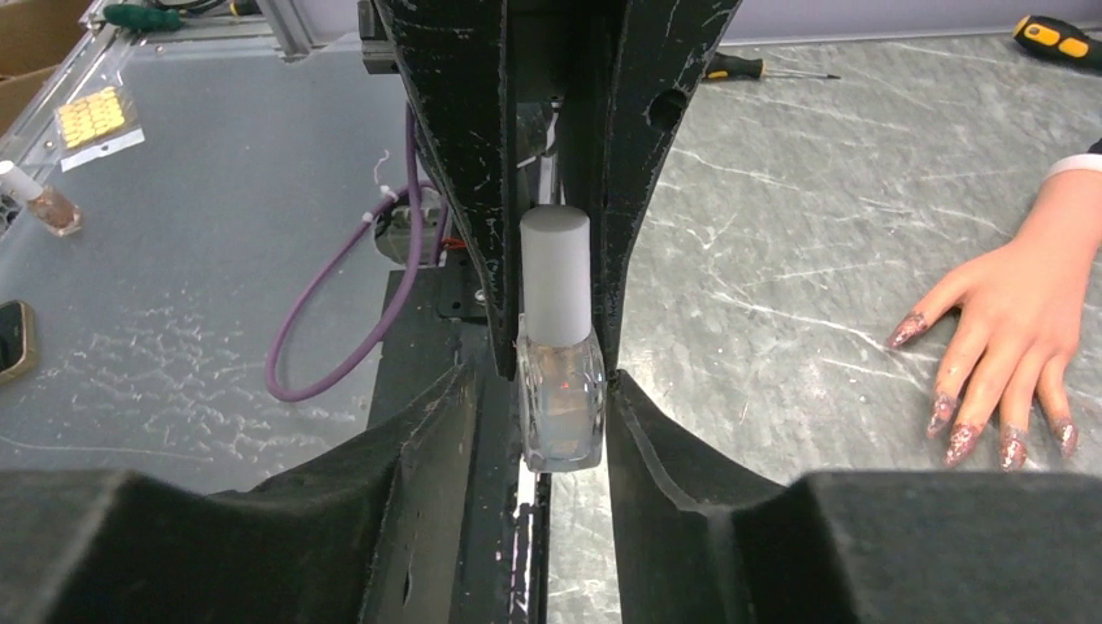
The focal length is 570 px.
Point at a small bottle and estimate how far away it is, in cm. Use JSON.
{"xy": [560, 363], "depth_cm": 13.5}
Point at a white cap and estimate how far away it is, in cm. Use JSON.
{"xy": [552, 224], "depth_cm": 12.2}
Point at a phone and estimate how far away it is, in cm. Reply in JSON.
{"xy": [17, 317], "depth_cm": 44.6}
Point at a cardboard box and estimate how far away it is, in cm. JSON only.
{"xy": [39, 29], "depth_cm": 108.5}
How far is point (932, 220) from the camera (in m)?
0.449
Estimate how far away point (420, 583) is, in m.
0.092
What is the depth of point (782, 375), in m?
0.388
